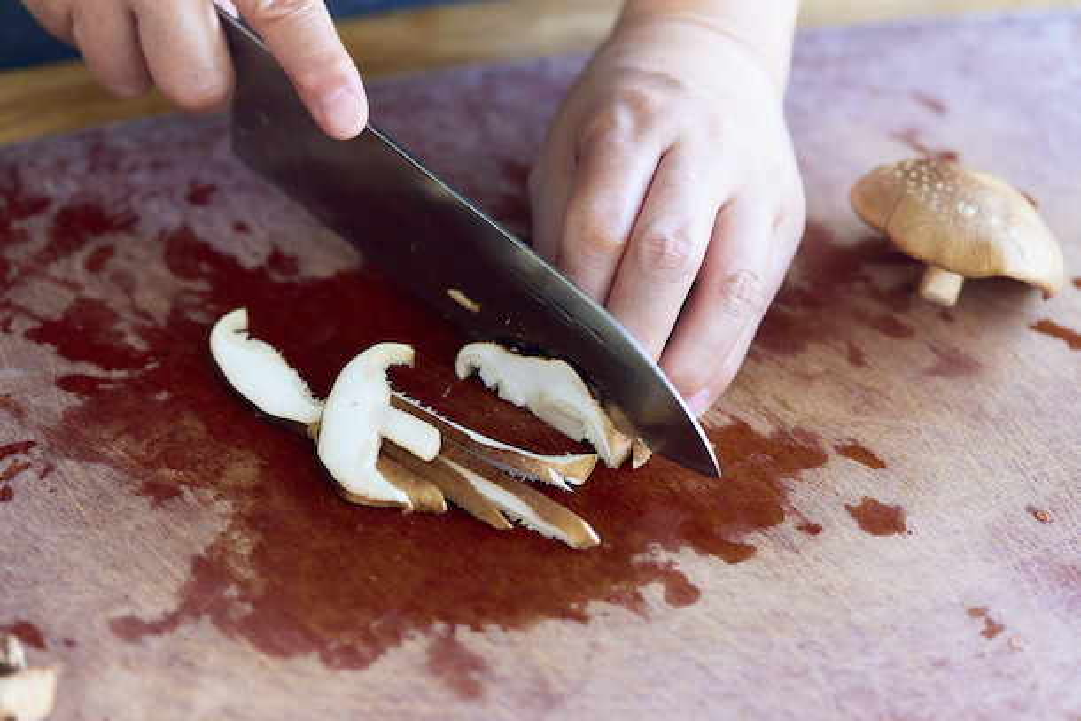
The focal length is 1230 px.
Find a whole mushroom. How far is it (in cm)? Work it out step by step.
Position in the image: (959, 225)
Endpoints: (856, 183), (1064, 271)
Span in the image = √((1064 − 856)² + (271 − 183)²) = 226 px
Actual span ≈ 6.3 cm
Distance = focal length × actual span / span in the image = 1230 × 6.3 / 226 = 34.3 cm
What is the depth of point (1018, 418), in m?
0.331
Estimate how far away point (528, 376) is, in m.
0.317
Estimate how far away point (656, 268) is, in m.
0.303
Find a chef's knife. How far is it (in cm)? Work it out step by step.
Position in the image: (449, 252)
Endpoints: (222, 22), (718, 468)
Span in the image = √((718 − 222)² + (468 − 22)²) = 667 px
Actual span ≈ 17.5 cm
Distance = focal length × actual span / span in the image = 1230 × 17.5 / 667 = 32.3 cm
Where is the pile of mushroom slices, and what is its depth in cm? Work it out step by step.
Position in the image: (424, 440)
Endpoints: (222, 372), (644, 461)
Span in the image = √((644 − 222)² + (461 − 372)²) = 431 px
Actual span ≈ 10.5 cm
Distance = focal length × actual span / span in the image = 1230 × 10.5 / 431 = 30.0 cm
